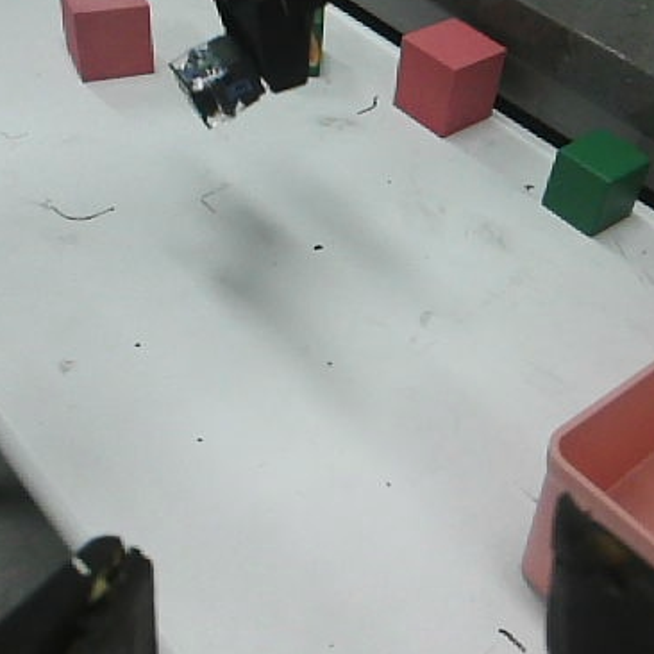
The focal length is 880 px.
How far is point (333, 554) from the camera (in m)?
0.449
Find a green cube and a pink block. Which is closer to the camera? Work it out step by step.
Green cube: at (597, 176), depth: about 60.9 cm
Pink block: at (106, 8), depth: about 68.5 cm
Compare the depths: 60.9 < 68.5
Closer: green cube
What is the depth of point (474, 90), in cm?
69.7
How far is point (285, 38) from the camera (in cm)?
44.5
